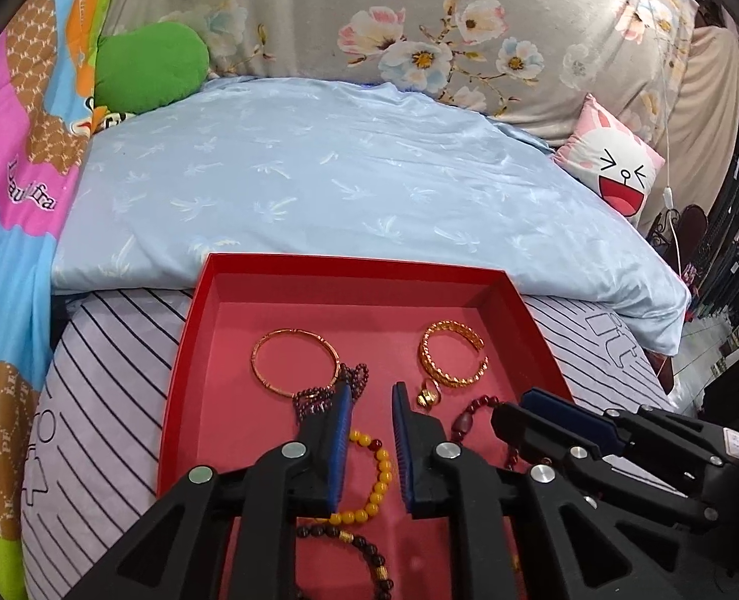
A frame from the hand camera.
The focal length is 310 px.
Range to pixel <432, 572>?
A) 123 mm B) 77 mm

A

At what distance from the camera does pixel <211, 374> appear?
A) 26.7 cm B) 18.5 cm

B

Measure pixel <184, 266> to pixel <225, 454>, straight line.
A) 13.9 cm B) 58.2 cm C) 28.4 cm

A

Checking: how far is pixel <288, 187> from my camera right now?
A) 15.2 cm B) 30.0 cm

B

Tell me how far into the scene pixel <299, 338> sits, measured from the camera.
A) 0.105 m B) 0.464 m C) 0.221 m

C

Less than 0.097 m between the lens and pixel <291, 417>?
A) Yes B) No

B

